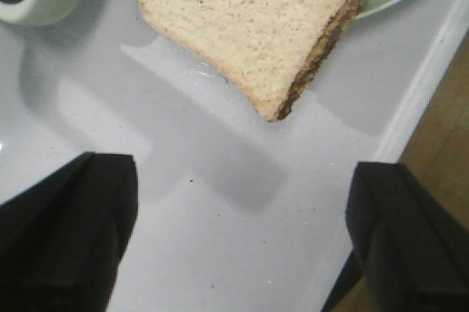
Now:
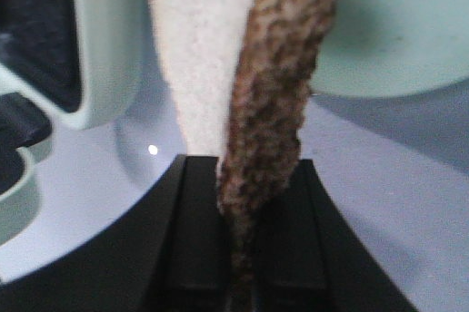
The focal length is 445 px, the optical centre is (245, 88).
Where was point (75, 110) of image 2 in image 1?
[16, 2]
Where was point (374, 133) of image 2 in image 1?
hidden
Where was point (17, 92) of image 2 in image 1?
out of view
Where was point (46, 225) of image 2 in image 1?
out of view
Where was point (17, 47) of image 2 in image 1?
out of view
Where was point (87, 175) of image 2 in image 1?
out of view
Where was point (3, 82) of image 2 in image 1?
out of view
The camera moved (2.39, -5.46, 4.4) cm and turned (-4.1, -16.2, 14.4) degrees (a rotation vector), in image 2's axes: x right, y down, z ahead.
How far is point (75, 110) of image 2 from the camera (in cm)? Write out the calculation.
In image 1: (16, 2)
Lens distortion: small
Without the rotation = (16, 2) rotated by (4.1, 16.2, -14.4) degrees = (139, 19)
Parallax in y = 19 - 110 = -91 px
Pixels from centre = 19 - 88 = -69 px
Depth = (focal length · move down - pixels from centre · move ahead) / parallax = (445 · (-5.46) - (-69) · 4.4) / (-91) = (-2429.7 - (-303.6)) / (-91) = -2126.1 / (-91) = 23.4 cm
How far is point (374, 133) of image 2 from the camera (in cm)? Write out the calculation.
In image 1: hidden, so can't triangulate
Depth ≈ 18.3 cm
